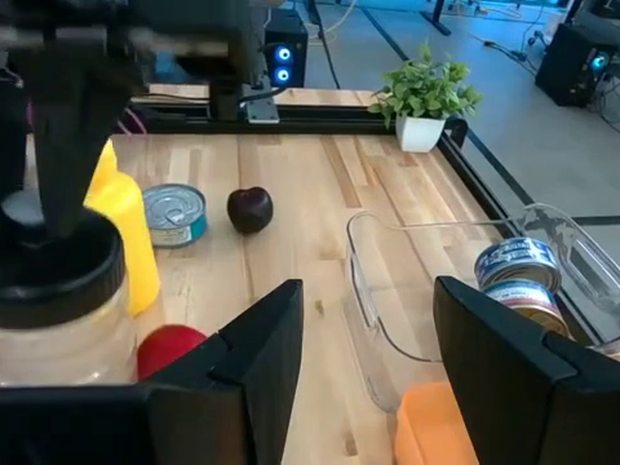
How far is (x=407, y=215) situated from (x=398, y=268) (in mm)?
108

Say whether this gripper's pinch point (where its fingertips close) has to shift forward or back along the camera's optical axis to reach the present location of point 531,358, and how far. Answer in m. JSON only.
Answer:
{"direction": "back", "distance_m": 0.045}

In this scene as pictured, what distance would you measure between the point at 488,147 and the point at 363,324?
96.26 inches

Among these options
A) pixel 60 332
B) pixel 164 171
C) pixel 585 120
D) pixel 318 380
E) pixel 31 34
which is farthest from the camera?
pixel 585 120

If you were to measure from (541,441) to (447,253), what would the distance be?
495mm

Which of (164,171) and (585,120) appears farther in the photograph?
(585,120)

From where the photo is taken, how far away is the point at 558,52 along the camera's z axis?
10.384 feet

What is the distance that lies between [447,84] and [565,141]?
2.627 m

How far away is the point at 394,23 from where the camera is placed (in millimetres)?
4338

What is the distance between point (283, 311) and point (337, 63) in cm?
347.7

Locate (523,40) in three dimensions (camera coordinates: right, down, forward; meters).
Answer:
(2.203, -1.975, 4.137)

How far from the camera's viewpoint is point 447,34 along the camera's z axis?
429.5 cm

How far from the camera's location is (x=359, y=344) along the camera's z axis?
42.3 centimetres

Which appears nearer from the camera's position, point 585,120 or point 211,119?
point 211,119

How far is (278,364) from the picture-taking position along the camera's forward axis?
0.078m

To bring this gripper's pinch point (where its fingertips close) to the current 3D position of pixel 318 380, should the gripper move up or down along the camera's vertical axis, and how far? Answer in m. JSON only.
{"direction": "down", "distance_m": 0.119}

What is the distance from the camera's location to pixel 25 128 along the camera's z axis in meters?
0.202

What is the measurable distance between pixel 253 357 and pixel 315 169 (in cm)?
59.5

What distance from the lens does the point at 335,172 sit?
0.652m

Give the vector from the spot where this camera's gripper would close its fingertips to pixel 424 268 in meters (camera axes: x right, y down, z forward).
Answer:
(0.124, 0.026, 0.403)

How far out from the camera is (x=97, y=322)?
0.199 m

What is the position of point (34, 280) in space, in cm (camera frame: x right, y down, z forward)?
(-11.0, 1.9, 17.4)

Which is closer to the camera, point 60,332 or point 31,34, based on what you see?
point 31,34

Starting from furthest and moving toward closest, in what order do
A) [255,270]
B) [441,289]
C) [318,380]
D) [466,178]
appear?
[466,178]
[255,270]
[318,380]
[441,289]

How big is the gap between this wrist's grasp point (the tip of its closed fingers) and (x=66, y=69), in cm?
13.8

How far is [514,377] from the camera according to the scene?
0.066m

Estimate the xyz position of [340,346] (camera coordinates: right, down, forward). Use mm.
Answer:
(31, 114, 419)
